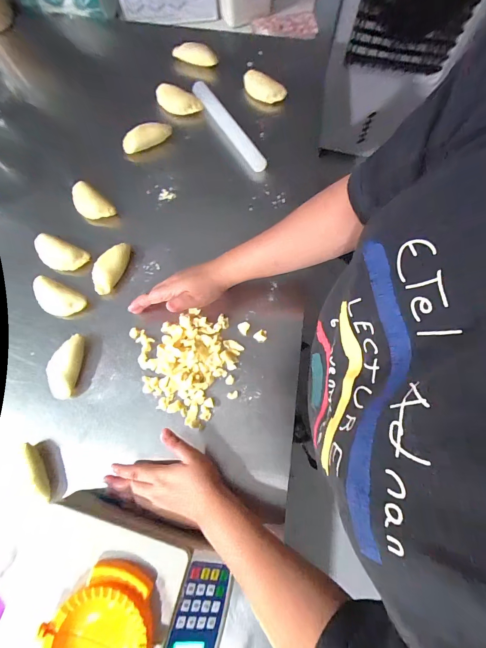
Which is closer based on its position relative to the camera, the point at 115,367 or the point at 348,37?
the point at 115,367

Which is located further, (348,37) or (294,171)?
(294,171)

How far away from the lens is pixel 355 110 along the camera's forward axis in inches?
52.18

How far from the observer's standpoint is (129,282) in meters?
0.528

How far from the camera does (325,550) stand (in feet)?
2.013

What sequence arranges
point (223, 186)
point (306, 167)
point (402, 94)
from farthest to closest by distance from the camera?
point (306, 167)
point (402, 94)
point (223, 186)

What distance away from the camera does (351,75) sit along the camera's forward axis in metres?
1.202

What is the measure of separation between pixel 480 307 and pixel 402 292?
0.039 m

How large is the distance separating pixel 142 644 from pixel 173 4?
3.683 feet

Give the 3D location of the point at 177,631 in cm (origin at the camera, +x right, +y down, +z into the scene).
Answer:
(-7.2, 33.9, 35.6)

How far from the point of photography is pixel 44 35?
772 mm

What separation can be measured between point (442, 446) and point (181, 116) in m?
0.681

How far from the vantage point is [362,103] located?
129.9 centimetres

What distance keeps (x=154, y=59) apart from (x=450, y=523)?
84.7 centimetres

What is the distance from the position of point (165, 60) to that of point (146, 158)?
0.235m

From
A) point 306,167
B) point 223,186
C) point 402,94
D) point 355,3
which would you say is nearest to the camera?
point 223,186

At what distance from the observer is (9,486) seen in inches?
18.12

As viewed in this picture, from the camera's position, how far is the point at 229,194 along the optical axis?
0.661 meters

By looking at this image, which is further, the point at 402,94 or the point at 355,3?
the point at 402,94

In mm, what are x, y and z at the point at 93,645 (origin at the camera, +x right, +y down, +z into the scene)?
(-148, 317, 318)

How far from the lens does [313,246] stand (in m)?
0.388

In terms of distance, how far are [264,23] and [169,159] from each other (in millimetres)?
454

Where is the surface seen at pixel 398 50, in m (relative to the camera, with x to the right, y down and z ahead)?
(0.552, -0.969, 1.142)
